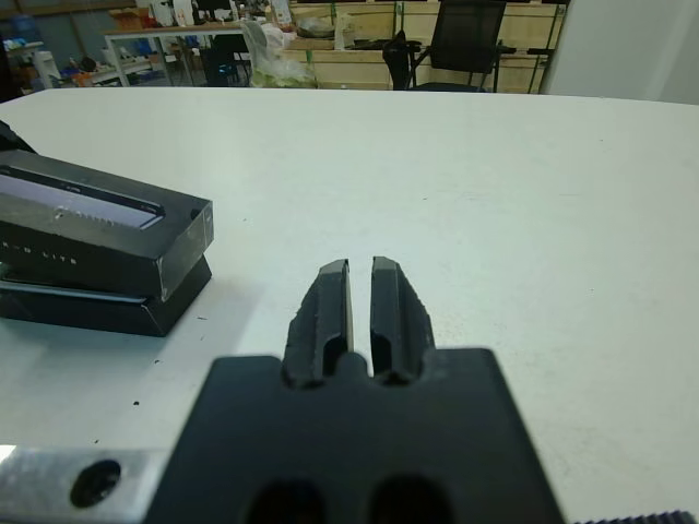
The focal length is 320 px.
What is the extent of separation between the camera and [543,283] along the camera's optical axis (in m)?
0.185

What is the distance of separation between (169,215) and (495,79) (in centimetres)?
248.0

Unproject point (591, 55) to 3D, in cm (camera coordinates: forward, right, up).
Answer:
(197.2, 143.3, 140.1)

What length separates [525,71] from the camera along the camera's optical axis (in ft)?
7.328

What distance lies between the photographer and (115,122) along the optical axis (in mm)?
461

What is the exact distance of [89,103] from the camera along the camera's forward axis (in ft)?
1.850

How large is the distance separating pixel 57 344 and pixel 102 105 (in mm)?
594

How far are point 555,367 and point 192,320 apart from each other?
17.5cm

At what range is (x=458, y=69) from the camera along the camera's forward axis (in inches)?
83.01

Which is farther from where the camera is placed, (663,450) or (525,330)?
(525,330)

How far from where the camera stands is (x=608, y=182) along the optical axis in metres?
0.283

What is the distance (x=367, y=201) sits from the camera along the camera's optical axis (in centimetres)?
26.4

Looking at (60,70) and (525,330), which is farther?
(60,70)

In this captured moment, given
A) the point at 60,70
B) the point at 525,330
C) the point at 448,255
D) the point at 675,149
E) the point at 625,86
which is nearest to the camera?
the point at 525,330

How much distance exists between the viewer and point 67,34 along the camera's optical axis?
3170mm

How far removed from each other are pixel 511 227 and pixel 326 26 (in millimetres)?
3020

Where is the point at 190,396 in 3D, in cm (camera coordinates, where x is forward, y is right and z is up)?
(13.4, -7.1, -4.8)

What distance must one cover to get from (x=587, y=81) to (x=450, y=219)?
260.8 centimetres

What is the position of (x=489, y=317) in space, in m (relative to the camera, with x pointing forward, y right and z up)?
(0.166, 0.066, -0.019)

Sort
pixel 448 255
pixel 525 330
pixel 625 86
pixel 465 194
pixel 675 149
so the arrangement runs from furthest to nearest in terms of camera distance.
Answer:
1. pixel 625 86
2. pixel 675 149
3. pixel 465 194
4. pixel 448 255
5. pixel 525 330

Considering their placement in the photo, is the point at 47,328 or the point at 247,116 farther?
the point at 247,116

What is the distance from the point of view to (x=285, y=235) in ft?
0.748

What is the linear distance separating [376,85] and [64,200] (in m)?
2.656
